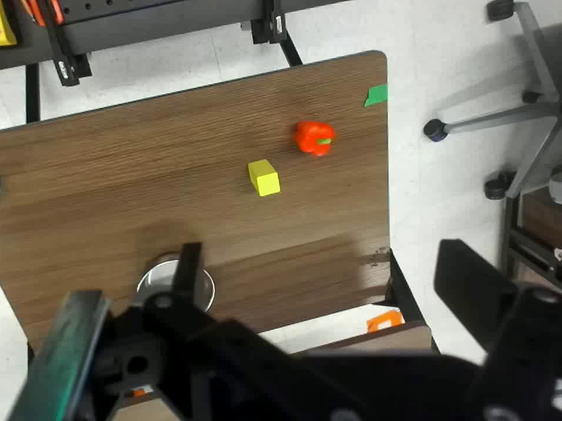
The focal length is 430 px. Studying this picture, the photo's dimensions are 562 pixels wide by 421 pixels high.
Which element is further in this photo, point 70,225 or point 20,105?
point 20,105

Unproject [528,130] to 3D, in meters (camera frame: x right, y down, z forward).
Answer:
(0.943, -0.308, 1.728)

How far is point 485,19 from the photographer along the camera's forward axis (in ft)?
4.853

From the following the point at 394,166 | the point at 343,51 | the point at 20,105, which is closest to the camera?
the point at 20,105

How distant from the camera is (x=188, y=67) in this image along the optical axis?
4.096 feet

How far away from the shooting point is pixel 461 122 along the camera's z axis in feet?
5.299

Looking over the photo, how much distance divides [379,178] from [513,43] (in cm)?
117.3

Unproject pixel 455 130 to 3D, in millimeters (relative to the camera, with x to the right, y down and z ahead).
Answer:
(610, -283, 1566)

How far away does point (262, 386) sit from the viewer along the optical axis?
0.257 ft

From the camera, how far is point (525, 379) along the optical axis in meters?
0.085

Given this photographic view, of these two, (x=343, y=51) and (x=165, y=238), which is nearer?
(x=165, y=238)

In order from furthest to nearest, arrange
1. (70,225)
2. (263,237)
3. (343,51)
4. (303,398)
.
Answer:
(343,51)
(263,237)
(70,225)
(303,398)

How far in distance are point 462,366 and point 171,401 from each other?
0.229ft

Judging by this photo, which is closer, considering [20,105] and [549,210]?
[20,105]

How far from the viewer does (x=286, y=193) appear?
0.682 meters

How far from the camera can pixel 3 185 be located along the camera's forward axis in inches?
21.89

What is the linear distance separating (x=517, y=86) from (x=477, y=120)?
24.7 cm

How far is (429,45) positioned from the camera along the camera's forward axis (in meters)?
1.468

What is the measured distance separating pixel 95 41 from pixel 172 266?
34.2 cm

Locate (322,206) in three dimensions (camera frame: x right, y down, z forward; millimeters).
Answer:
(67, -6, 709)

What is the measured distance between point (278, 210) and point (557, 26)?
1431mm

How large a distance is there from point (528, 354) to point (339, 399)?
4.5 centimetres

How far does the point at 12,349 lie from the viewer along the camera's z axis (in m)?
1.487
